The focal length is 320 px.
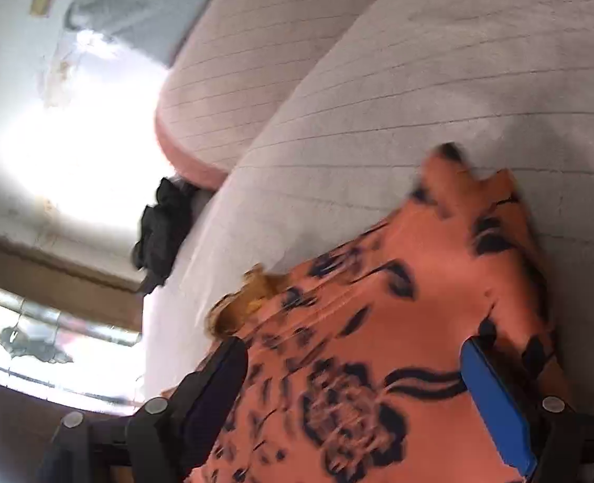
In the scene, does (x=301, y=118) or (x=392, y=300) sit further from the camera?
(x=301, y=118)

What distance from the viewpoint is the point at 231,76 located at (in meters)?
0.51

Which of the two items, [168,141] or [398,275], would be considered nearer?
[398,275]

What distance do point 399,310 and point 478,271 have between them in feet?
0.16

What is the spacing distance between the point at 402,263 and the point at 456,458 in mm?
93

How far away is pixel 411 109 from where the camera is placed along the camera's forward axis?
0.723 ft

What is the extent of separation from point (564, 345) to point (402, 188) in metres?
0.14

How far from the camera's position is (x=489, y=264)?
9.9cm

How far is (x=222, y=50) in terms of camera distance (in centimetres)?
48.3

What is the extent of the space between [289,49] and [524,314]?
0.52 m

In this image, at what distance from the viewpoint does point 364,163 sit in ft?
0.81

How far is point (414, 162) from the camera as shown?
0.20 metres

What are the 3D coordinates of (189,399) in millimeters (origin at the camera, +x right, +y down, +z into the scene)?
(-32, 43, 79)

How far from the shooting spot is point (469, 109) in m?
0.17

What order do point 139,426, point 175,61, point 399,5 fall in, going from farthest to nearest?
point 175,61, point 399,5, point 139,426

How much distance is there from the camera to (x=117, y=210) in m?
1.09

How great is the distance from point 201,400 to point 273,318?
16.7 cm

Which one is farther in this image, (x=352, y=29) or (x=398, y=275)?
(x=352, y=29)

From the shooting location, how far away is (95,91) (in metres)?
0.73

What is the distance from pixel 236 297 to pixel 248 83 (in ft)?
1.26

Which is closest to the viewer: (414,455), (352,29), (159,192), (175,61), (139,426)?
(139,426)

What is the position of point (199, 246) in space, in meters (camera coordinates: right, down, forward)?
(-0.190, 0.010, 0.603)

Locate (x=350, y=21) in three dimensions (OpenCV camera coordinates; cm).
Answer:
(7.0, -35.0, 41.6)
